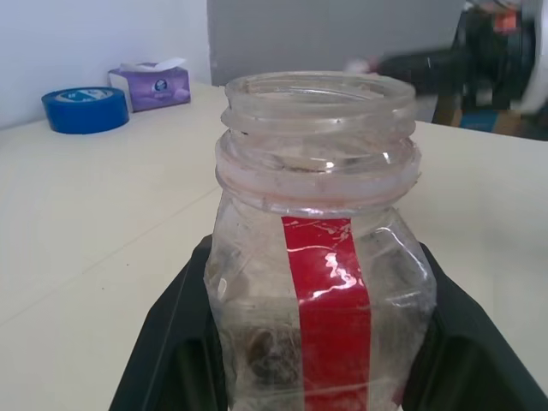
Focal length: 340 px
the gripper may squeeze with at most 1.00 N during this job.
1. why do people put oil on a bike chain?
it cuts down friction and wear and helps keep rust away.
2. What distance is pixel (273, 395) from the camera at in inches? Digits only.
2.5
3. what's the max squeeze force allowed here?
1.00 N
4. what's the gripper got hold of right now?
a clear plastic jar
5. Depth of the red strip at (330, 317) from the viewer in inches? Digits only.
2.3
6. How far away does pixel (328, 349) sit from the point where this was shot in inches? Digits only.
2.3
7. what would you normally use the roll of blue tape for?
it's for sticking things down or masking off surfaces.
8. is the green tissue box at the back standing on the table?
there's a tissue box on the table, but it's purple, not green.
